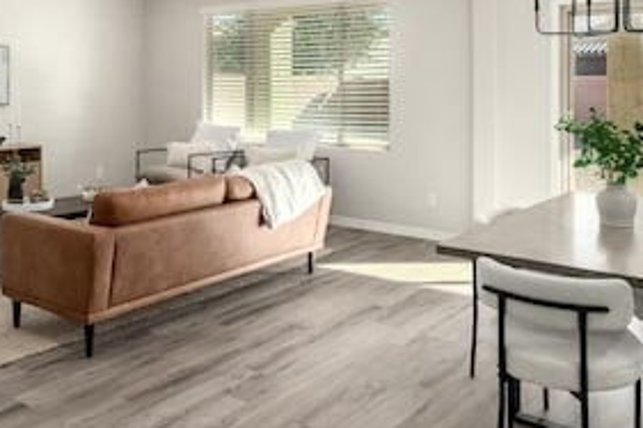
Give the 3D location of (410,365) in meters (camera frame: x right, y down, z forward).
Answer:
(0.44, 0.75, 3.74)

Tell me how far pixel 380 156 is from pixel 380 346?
3.08 meters

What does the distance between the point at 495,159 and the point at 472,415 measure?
315 centimetres

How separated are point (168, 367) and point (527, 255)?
1.90 metres

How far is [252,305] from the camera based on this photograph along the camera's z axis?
4639mm

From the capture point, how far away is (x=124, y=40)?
27.1 feet

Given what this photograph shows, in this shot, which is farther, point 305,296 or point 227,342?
point 305,296

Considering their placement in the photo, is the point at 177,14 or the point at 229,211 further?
the point at 177,14

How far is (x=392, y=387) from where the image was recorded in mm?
3477

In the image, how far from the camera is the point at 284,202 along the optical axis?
4759 mm

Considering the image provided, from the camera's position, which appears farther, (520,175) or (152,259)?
(520,175)

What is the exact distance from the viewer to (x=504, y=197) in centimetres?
601

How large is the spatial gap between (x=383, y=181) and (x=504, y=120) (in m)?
1.38

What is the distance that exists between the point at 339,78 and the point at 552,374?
4.88m

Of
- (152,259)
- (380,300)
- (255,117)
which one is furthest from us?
(255,117)

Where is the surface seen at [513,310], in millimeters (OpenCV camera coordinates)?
(688, 332, 2653)

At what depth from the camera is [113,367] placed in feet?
11.9

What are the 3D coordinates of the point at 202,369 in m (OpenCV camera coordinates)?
(-0.61, 0.76, 3.63)

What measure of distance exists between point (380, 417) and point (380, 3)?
14.6 feet

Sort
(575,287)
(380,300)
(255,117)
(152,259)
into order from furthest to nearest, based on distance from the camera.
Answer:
(255,117) > (380,300) > (152,259) > (575,287)

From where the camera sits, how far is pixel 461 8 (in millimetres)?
6052

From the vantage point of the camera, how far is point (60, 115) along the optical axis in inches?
302

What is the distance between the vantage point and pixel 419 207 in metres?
6.58
